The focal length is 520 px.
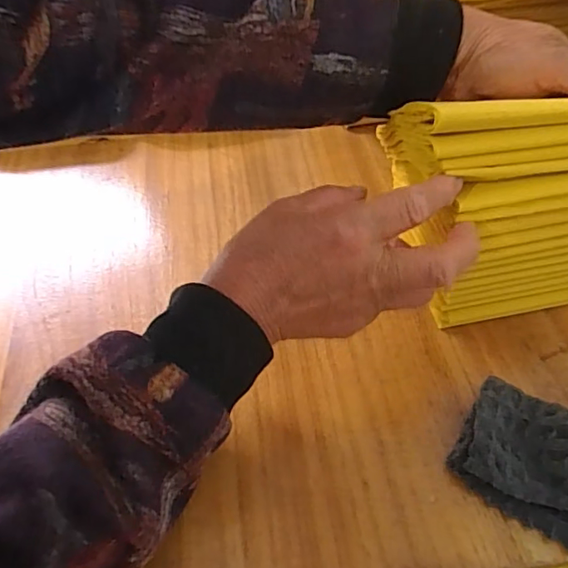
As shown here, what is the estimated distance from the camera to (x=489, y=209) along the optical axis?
29.0 centimetres

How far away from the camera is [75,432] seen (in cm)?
23.4

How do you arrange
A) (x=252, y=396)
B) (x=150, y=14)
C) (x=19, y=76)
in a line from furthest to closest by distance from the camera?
1. (x=252, y=396)
2. (x=150, y=14)
3. (x=19, y=76)

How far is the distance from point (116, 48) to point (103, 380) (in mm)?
161

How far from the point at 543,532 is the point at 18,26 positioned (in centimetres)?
33.9

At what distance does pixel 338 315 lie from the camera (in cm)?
27.9

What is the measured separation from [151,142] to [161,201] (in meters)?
0.083

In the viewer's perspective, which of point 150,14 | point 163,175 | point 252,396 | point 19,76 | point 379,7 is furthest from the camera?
point 163,175

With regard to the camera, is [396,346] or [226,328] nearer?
[226,328]

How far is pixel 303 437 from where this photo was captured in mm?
306

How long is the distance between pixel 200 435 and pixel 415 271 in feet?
0.439

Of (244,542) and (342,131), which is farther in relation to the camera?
(342,131)

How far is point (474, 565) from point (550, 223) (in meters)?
0.197

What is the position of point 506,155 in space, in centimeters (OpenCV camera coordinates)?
(12.1, -6.9, 28.2)

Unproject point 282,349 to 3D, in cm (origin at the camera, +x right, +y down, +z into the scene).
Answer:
(0.0, 4.5, 34.8)

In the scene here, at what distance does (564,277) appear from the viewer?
1.086 ft

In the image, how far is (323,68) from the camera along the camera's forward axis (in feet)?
0.986

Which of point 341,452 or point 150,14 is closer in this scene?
point 150,14

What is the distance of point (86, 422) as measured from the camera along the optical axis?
24.1 cm

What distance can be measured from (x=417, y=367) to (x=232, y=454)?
0.128 m

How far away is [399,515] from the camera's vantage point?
26.8 cm

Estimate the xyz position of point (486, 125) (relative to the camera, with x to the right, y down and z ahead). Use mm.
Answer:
(108, -83, 278)

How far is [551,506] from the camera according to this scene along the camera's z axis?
0.828 ft
